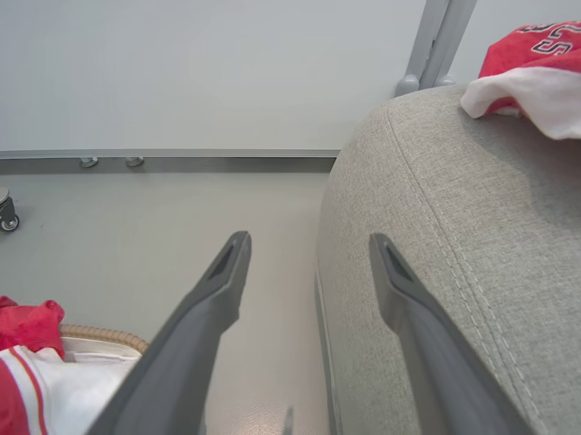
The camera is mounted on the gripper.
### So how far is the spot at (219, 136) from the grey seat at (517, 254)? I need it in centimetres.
54.7 cm.

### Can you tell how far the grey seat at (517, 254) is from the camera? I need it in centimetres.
14.4 cm.

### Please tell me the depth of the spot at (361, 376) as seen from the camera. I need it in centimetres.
20.2 cm.

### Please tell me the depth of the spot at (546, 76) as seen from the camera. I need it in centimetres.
14.0 cm.

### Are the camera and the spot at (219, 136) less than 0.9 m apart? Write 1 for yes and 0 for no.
1

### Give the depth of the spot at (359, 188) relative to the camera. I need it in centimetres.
24.6 cm.

